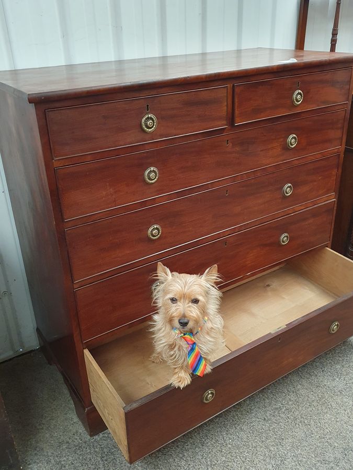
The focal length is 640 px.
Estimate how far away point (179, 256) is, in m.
2.093
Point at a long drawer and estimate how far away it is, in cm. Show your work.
Location: (190, 164)
Edges: (60, 195), (342, 124)
Apparent size = sqrt((342 - 60)^2 + (195 - 124)^2) = 291 px
Actual size: about 89.0 cm
Depth = focal length * actual size / apparent size = 640 * 89.0 / 291 = 195.7 cm
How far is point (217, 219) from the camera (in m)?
2.135
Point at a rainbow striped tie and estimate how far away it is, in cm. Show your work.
Location: (193, 354)
Edges: (175, 328), (202, 376)
Apparent size = sqrt((202 - 175)^2 + (376 - 328)^2) = 55 px
Actual size: about 16.1 cm
Depth = focal length * actual size / apparent size = 640 * 16.1 / 55 = 187.3 cm
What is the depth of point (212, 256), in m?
2.181
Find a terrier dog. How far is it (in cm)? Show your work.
Location: (185, 318)
Edges: (181, 388), (188, 274)
Apparent size = sqrt((188 - 181)^2 + (388 - 274)^2) = 114 px
Actual size: about 33.9 cm
Depth = focal length * actual size / apparent size = 640 * 33.9 / 114 = 190.3 cm
